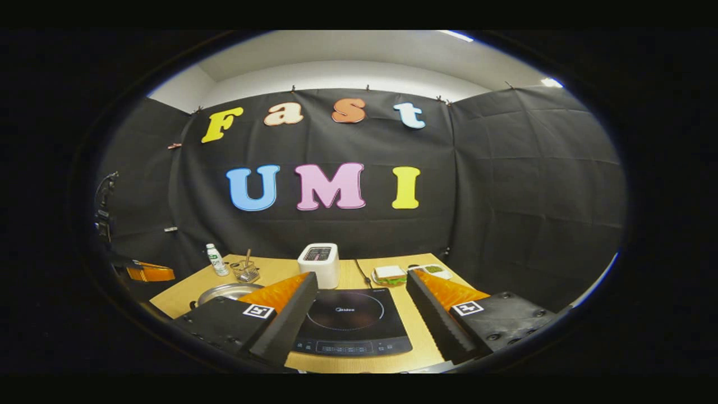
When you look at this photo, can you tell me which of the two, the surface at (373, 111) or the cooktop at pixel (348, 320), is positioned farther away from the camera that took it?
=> the surface at (373, 111)
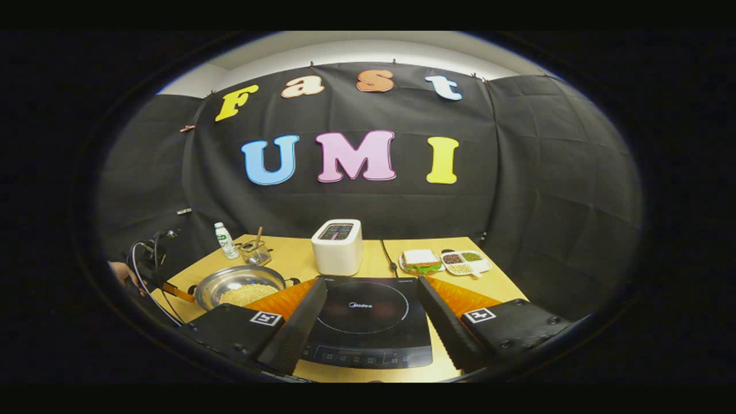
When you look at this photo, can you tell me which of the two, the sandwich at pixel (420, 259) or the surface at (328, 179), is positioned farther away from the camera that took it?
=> the surface at (328, 179)
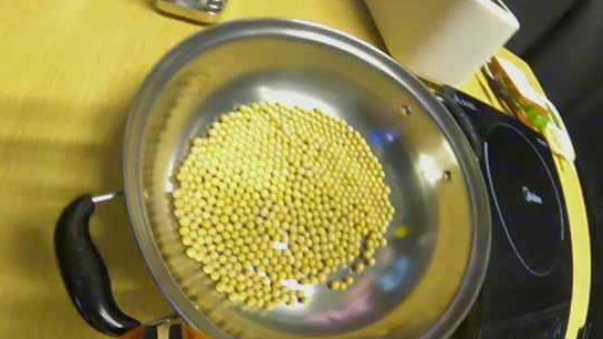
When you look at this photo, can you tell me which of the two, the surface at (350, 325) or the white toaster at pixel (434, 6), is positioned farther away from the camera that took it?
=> the white toaster at pixel (434, 6)
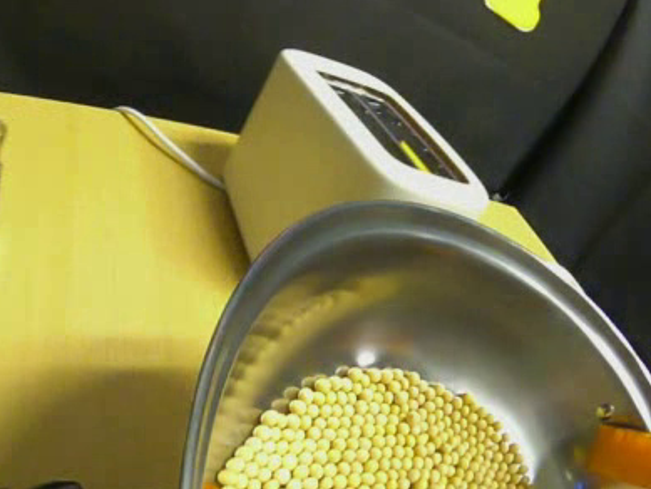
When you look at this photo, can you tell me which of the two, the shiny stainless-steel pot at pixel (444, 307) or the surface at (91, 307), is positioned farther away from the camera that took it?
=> the surface at (91, 307)
